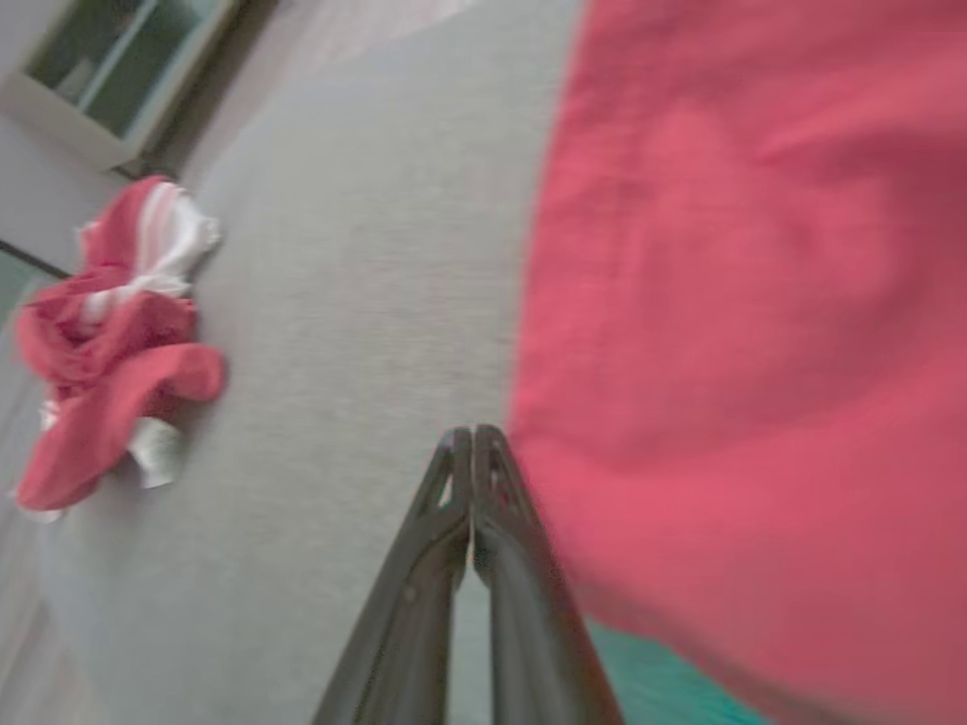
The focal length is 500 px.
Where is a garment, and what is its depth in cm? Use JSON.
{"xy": [109, 323], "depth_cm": 26.3}
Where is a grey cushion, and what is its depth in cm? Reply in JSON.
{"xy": [369, 192], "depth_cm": 24.9}
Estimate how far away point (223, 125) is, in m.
1.657
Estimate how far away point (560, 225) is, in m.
0.105
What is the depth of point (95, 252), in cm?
33.2
